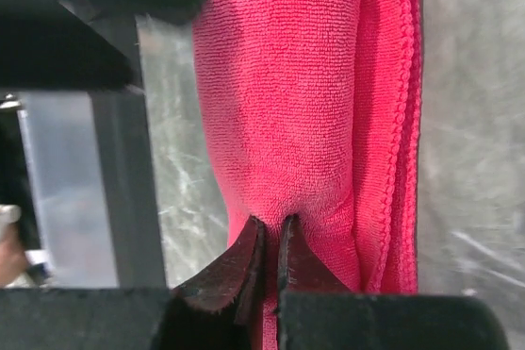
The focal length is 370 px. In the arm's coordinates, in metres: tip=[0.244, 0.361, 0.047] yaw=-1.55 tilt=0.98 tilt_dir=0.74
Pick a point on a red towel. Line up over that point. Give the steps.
Red towel: at (307, 36)
Where the gripper would land: (332, 204)
Gap right in the image ≈ 0.017 m (measured parallel to the ground, though from here the point appears left of the landing spot)
Gap up in the image ≈ 0.069 m
Image right, in the arm's axes = (cos(yaw), sin(yaw)) = (cos(-1.55), sin(-1.55)) = (0.021, -1.000)
Image up, in the arm's axes = (-sin(yaw), cos(yaw)) = (1.000, 0.021)
Move = gap right * image right + gap up * image up = 0.017 * (0.021, -1.000) + 0.069 * (1.000, 0.021) = (0.069, -0.016) m
Goal = tip + move = (0.244, 0.361) + (0.069, -0.016) = (0.313, 0.345) m
Distance to move = sqrt(0.069^2 + (-0.016)^2) = 0.071 m
Lined up before moving (within 0.02 m)? 0.071 >= 0.02, so no
